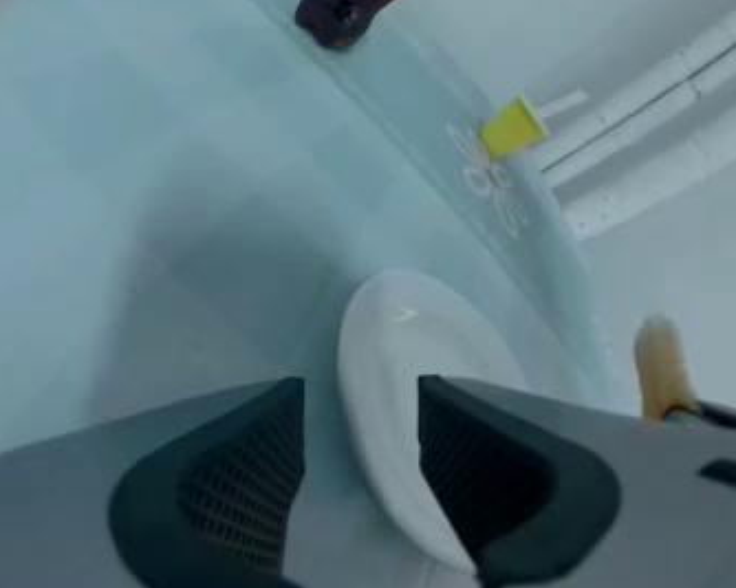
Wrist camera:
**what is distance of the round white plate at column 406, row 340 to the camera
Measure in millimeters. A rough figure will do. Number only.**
160

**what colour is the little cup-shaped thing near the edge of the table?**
it's yellow.

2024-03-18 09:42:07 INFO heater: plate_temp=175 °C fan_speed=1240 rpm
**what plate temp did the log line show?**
the plate temp was 175 °C.

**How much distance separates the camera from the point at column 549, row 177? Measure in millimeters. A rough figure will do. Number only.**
675

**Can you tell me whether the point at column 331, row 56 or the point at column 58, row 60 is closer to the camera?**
point at column 58, row 60

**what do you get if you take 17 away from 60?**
60 minus 17 is 43.

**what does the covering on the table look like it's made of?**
fabric, like a tablecloth

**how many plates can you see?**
just one

